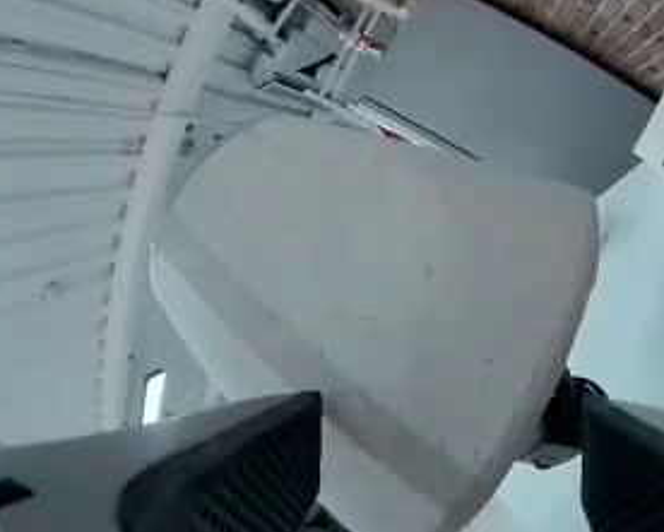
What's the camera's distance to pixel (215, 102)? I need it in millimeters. 2648 millimeters
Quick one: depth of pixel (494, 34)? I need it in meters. 0.986 meters
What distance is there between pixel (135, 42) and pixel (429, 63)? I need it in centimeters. 174.0 centimeters
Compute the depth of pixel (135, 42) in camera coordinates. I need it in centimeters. 183.3 centimeters
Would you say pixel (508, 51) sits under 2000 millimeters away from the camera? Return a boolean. true
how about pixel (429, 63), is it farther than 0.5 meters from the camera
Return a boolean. true
